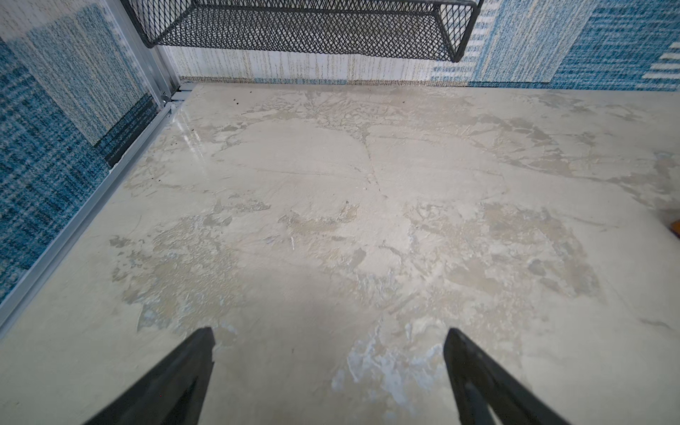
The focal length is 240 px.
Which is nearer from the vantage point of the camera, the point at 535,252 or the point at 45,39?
the point at 535,252

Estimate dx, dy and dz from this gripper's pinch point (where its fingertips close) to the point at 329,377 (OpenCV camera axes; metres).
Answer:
(0.003, 0.048, 0.052)

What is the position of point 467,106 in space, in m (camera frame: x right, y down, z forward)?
(0.197, -0.129, 0.331)

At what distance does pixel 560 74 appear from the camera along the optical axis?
385 mm

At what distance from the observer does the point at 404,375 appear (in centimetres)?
14.6

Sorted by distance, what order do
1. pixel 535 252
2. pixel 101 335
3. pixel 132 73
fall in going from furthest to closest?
pixel 132 73
pixel 535 252
pixel 101 335

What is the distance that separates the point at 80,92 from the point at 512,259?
1.590 ft

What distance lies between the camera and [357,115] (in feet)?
1.048

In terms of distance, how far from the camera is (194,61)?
1.264 feet

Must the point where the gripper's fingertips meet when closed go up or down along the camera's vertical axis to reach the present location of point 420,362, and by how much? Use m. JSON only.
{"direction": "down", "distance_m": 0.042}

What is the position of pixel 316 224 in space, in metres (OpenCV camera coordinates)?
(-0.009, 0.016, 0.213)

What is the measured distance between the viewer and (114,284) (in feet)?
0.593

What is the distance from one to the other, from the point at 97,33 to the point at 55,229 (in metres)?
0.235

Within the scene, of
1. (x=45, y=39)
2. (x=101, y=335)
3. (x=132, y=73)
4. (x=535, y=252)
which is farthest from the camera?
(x=132, y=73)

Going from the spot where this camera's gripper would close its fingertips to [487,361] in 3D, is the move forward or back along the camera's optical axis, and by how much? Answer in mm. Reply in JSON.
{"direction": "back", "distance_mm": 19}

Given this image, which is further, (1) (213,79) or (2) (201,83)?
(1) (213,79)

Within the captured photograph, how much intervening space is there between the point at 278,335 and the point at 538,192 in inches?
10.62

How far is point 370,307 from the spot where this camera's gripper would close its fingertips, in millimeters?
84

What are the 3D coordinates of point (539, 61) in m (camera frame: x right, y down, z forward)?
(0.335, -0.211, 0.372)

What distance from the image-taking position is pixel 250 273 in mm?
186

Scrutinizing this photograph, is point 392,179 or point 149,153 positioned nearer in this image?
point 392,179

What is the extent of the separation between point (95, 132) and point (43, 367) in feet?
0.882

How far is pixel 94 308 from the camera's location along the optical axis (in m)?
0.171

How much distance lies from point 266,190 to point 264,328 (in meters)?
0.121

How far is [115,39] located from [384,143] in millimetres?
391

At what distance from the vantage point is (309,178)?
249 millimetres

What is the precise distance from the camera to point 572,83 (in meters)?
0.394
